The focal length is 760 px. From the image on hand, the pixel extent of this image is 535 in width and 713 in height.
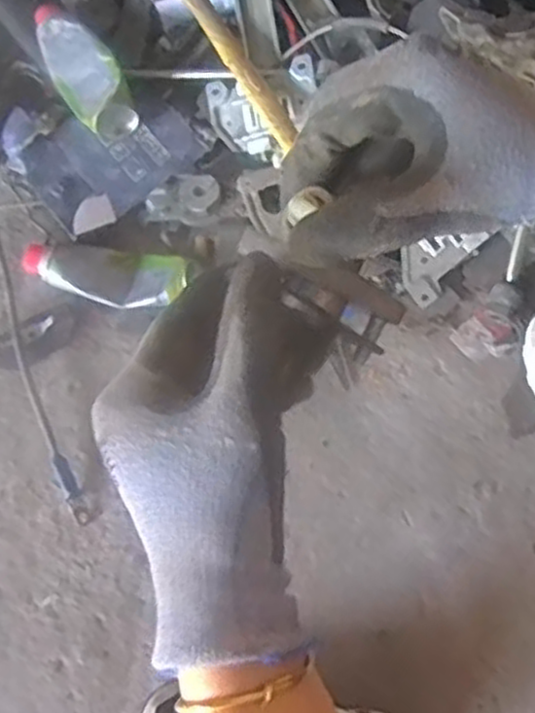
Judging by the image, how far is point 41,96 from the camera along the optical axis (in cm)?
92.4

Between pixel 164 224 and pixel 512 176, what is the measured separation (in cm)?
67.9

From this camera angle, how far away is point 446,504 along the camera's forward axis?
0.819m

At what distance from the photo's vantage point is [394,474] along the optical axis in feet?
2.737

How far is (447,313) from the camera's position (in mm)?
864

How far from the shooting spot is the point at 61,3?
0.939 m

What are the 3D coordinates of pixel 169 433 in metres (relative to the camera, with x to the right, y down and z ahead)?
(-0.034, 0.027, 0.276)

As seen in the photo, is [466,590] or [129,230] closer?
[466,590]

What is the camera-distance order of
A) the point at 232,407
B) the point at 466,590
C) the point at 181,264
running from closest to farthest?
the point at 232,407, the point at 466,590, the point at 181,264

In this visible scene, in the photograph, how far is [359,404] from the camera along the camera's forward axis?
2.797ft

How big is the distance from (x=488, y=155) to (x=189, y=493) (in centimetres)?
16.1

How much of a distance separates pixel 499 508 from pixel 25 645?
1.685ft

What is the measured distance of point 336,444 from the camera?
0.845m

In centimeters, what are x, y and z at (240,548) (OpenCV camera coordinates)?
(-0.9, 6.6, 26.9)

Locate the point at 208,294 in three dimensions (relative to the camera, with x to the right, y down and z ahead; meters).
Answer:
(-0.024, -0.026, 0.315)

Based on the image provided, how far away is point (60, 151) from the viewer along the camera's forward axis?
0.888 m

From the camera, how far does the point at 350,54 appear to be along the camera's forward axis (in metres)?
0.840

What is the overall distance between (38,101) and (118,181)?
156 millimetres

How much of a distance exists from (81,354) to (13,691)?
34.9 centimetres

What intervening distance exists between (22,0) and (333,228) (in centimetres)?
86.4

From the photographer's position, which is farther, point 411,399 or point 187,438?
point 411,399

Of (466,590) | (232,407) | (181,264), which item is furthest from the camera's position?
(181,264)
